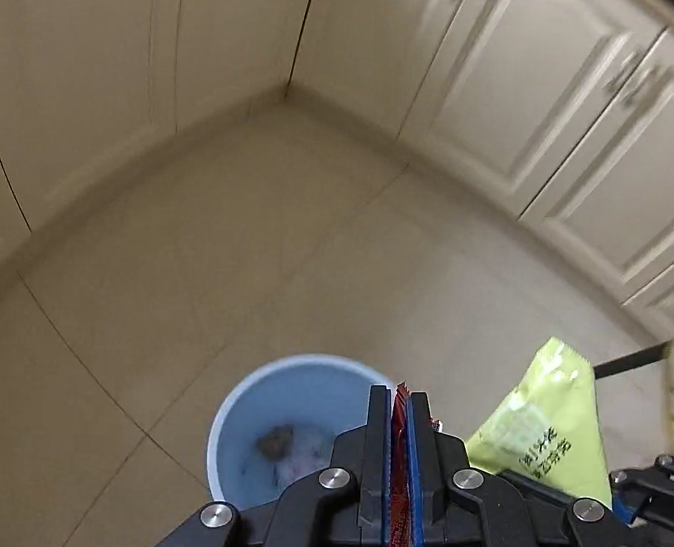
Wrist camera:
Of the spot at pixel [416, 143] and the beige tiled floor at [176, 253], nearest the camera position is the beige tiled floor at [176, 253].
The estimated depth of the spot at pixel [279, 343] from the camera is 75.1 cm.
From where the picture was taken, the spot at pixel [601, 188] is about 86.0 cm away.
Going straight from the spot at pixel [601, 188] to the beige tiled floor at [176, 253] covers 106.0 cm.
